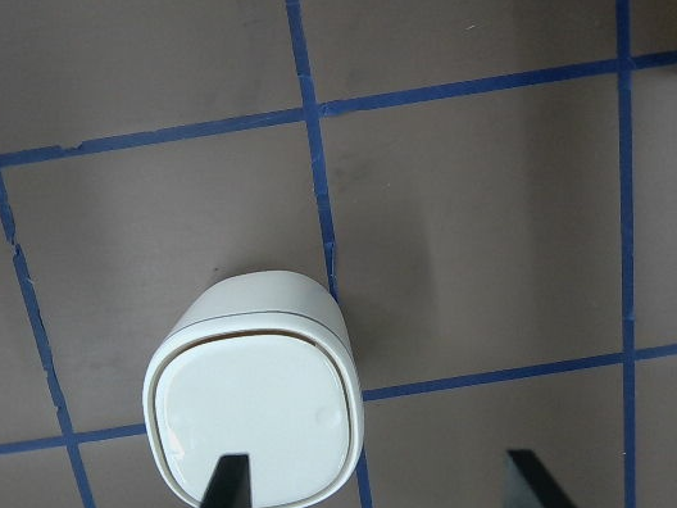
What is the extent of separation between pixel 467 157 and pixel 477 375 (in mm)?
184

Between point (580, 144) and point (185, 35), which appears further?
point (580, 144)

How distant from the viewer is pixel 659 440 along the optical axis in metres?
0.53

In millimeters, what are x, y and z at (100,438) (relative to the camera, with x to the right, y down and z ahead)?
(-205, 158, 506)

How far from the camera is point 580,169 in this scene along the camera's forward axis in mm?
463

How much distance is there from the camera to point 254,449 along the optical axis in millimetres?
361

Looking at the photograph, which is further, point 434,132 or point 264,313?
point 434,132

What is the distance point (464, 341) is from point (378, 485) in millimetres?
154

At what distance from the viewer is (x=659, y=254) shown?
482mm

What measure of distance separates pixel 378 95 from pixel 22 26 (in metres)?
0.26

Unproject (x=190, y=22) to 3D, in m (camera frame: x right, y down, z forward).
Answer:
(-0.106, -0.166, 0.426)

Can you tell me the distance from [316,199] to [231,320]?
146mm

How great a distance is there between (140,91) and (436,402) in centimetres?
34.5

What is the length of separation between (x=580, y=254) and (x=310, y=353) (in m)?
0.26

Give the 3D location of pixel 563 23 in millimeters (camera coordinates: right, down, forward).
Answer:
(165, -169, 436)

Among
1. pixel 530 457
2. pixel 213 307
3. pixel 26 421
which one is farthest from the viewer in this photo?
pixel 26 421

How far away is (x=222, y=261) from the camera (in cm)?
47.1

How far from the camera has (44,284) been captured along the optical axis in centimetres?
47.0

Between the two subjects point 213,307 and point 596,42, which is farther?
point 596,42

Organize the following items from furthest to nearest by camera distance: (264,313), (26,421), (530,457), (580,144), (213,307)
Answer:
(26,421)
(580,144)
(213,307)
(264,313)
(530,457)

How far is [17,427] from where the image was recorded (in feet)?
1.64

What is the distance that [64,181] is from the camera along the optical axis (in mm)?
451

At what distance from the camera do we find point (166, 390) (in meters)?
0.35
